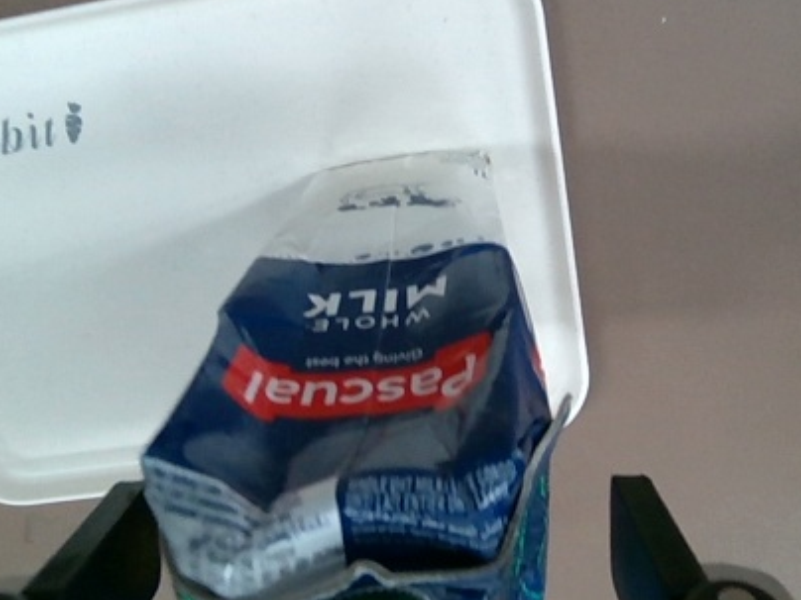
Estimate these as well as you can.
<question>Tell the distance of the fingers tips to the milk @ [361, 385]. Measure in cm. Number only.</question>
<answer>3.7</answer>
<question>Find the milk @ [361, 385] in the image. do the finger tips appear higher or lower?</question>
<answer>lower</answer>
